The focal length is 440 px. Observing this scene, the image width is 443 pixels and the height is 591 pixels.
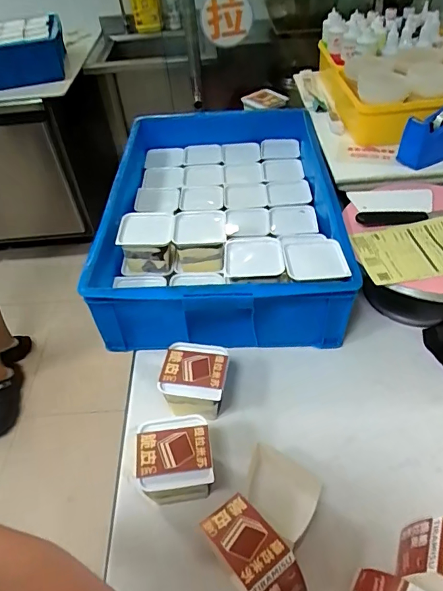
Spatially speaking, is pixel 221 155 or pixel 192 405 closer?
pixel 192 405

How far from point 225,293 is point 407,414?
0.33 m

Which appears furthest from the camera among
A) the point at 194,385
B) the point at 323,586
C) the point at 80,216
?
the point at 80,216

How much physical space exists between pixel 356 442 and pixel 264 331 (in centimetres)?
22.0

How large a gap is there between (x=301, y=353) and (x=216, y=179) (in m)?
0.51

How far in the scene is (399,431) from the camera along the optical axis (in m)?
0.66

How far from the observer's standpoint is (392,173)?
34.43 inches

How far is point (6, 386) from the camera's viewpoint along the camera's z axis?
5.594 ft

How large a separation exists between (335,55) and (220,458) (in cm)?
104.5

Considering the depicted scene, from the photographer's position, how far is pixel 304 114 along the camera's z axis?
106.8 centimetres

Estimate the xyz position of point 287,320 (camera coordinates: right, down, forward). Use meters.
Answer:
(0.105, 0.040, 0.711)

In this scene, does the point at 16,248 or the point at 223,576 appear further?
the point at 16,248

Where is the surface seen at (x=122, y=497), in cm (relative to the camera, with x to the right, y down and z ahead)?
(-13.5, 27.4, 60.5)

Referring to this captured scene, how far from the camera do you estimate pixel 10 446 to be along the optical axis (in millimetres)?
1748

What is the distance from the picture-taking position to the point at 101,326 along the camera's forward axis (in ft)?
2.40

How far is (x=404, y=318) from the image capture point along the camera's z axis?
2.572 ft

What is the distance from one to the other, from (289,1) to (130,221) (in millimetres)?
1759

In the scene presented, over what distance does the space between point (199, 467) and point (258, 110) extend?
0.94 m

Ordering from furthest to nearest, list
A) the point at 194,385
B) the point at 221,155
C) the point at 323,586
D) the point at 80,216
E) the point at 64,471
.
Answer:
the point at 80,216 → the point at 64,471 → the point at 221,155 → the point at 194,385 → the point at 323,586

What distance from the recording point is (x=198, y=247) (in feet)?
2.49

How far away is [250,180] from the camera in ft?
3.32

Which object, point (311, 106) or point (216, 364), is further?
point (311, 106)

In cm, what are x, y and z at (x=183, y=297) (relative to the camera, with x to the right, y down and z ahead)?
(-5.6, 0.3, 65.4)
